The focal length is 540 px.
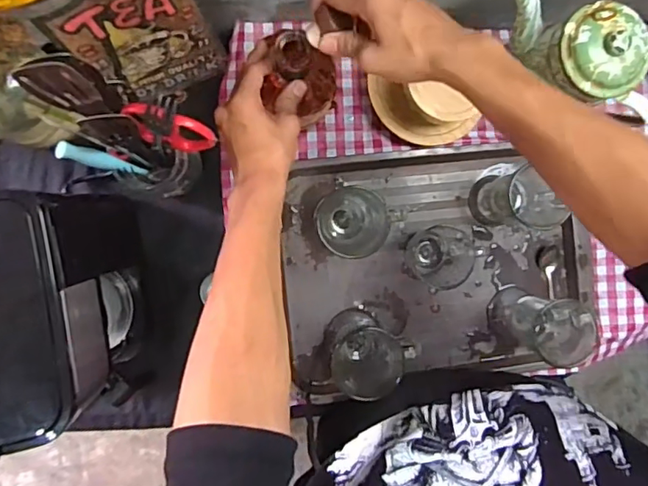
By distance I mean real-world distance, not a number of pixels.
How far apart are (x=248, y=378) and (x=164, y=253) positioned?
34.6 centimetres

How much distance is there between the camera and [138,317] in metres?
0.65

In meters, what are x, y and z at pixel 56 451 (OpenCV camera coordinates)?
(-0.600, 0.470, 1.323)

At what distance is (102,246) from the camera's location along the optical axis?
62.4 cm

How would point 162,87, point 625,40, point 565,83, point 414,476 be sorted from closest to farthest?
point 414,476 < point 625,40 < point 565,83 < point 162,87

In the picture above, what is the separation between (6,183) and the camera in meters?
0.66

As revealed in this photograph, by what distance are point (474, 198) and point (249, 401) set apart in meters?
0.45

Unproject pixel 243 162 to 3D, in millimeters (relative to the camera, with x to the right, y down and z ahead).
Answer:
(-70, -73, 485)

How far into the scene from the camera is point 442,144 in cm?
67.1

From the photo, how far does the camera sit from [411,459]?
381 mm

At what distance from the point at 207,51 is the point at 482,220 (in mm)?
399

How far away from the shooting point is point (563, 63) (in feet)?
1.66

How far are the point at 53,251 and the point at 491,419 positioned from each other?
1.168ft

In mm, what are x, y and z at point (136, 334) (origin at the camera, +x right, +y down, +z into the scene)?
(-213, 103, 652)

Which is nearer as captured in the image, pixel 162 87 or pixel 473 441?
pixel 473 441

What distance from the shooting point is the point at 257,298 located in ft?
1.31

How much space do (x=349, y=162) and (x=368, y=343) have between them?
226mm

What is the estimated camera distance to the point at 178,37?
57.0 centimetres

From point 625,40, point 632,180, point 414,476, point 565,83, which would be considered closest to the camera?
point 632,180

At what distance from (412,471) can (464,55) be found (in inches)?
11.57

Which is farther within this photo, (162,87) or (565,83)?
(162,87)

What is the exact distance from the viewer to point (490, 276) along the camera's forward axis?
0.70 meters

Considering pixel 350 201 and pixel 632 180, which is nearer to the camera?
pixel 632 180
